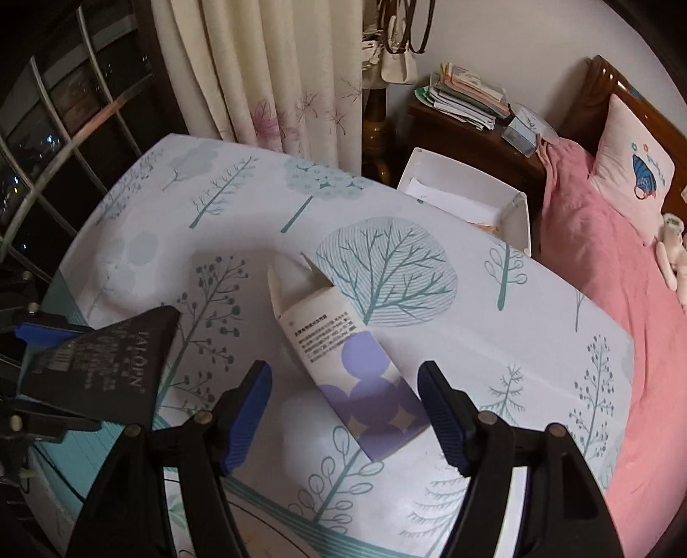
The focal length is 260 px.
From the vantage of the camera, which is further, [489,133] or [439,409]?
[489,133]

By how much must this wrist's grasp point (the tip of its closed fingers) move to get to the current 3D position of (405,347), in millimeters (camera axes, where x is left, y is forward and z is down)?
(-36, 26, -5)

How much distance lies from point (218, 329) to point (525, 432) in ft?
0.57

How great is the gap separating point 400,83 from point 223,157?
1.880ft

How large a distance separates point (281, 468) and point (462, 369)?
125mm

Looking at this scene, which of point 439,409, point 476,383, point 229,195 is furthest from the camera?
point 229,195

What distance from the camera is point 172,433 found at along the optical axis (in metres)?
0.07

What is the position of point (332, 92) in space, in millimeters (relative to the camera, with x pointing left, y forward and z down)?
(24, 447, -443)

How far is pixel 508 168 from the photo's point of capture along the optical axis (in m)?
0.57

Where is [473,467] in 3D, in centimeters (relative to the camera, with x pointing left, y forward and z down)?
(-4.0, 6.1, 5.3)

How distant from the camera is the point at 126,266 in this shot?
0.574ft

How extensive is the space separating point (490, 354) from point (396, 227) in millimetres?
113

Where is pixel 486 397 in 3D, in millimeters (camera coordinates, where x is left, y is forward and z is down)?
(-91, 142, 65)

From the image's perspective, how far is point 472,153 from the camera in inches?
23.65

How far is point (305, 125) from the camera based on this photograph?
1.594 ft

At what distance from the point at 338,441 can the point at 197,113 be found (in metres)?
0.53

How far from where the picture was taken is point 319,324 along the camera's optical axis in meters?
0.13

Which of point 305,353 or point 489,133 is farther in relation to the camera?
point 489,133

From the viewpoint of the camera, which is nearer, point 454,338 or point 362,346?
point 362,346

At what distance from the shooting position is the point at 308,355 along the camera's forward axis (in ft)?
0.39

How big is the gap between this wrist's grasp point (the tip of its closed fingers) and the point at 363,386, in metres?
0.02

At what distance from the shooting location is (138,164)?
0.23m

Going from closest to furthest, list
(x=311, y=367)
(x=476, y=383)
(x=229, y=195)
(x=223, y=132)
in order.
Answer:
(x=311, y=367), (x=476, y=383), (x=229, y=195), (x=223, y=132)

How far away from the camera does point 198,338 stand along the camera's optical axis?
0.505 ft

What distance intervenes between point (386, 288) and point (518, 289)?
0.11 metres

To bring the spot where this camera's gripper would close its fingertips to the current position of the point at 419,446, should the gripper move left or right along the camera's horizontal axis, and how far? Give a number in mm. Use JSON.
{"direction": "right", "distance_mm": 43}

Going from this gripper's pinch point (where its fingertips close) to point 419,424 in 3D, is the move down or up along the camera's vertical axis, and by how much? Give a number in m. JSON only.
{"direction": "down", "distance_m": 0.023}
